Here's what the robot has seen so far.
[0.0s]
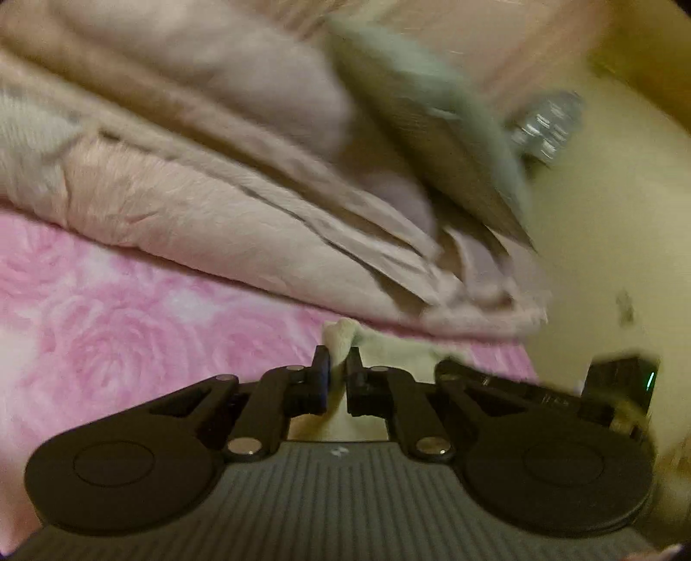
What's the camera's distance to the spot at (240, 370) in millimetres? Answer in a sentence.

Relative to the camera, the spot at (240, 370) sits at a depth of 198 millimetres.

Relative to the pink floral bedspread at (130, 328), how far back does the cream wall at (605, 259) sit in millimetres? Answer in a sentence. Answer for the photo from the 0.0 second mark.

Seen from the camera, the cream wall at (605, 259) lies further off than the pink floral bedspread at (130, 328) by about 1101 millimetres.

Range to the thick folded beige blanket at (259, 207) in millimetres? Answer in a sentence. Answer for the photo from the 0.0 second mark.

The photo places the thick folded beige blanket at (259, 207) at a depth of 233 millimetres.

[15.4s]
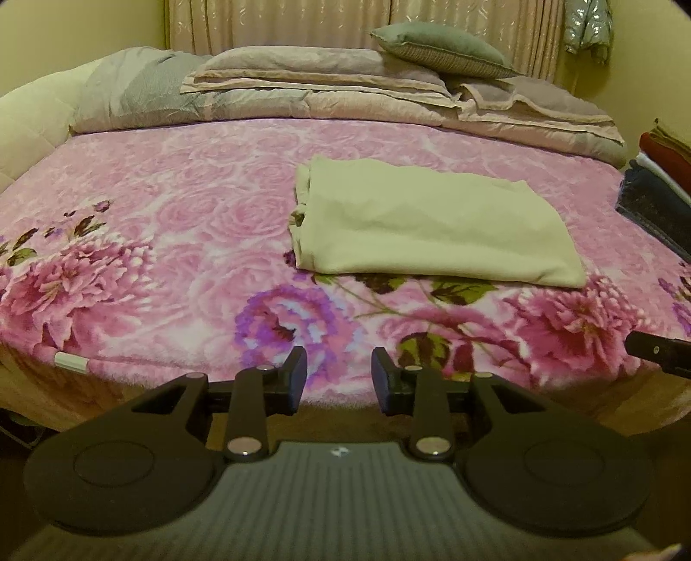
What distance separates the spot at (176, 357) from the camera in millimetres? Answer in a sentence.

In this image, the depth of the spot at (176, 357) is roughly 241 millimetres.

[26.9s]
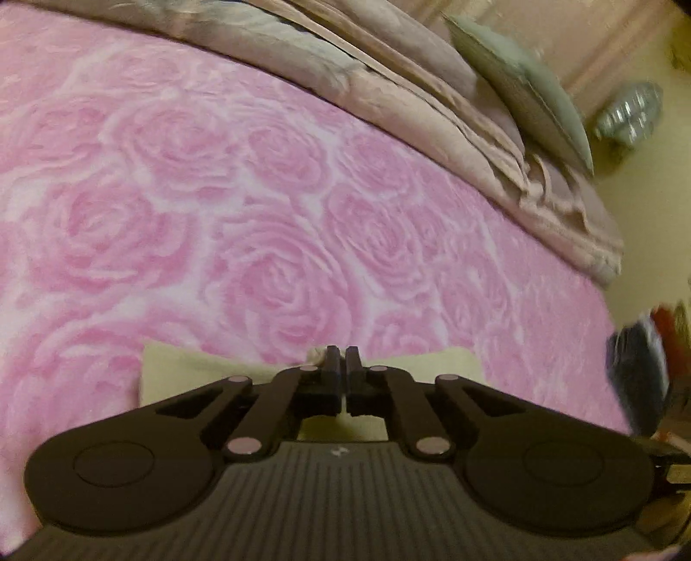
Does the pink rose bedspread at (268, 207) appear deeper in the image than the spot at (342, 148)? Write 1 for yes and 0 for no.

0

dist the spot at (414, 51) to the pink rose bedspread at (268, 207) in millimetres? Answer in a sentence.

Measured point to point, the spot at (414, 51) and the pink rose bedspread at (268, 207) are 373 millimetres apart.

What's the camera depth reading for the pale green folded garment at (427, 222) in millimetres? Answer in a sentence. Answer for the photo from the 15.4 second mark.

From the lens, the pale green folded garment at (427, 222) is about 370 millimetres away.

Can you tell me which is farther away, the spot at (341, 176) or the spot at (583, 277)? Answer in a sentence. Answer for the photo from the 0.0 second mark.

Checking the spot at (341, 176) against the spot at (583, 277), the farther from the camera turns out to be the spot at (583, 277).

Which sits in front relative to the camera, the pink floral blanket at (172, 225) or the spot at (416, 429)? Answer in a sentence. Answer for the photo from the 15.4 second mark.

In the depth comparison of the pink floral blanket at (172, 225) and the spot at (416, 429), the closer one is the spot at (416, 429).

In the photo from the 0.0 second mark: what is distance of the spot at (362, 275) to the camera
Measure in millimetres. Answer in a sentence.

The photo places the spot at (362, 275) at a depth of 311 millimetres.

